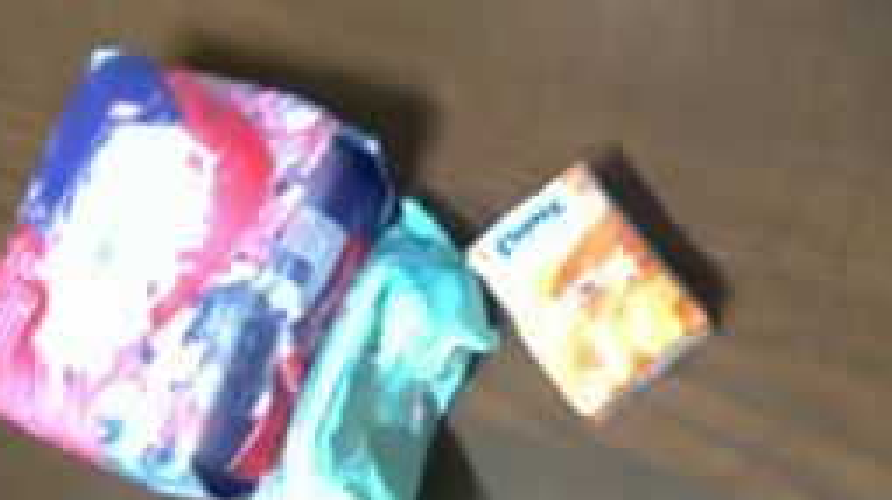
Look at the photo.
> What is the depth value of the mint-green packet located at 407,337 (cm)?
around 37.3 centimetres
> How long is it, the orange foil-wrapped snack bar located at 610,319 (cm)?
around 7.5 centimetres
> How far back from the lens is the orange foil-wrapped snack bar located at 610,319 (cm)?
around 37.5 centimetres
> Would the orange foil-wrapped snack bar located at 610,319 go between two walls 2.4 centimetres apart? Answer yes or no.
no
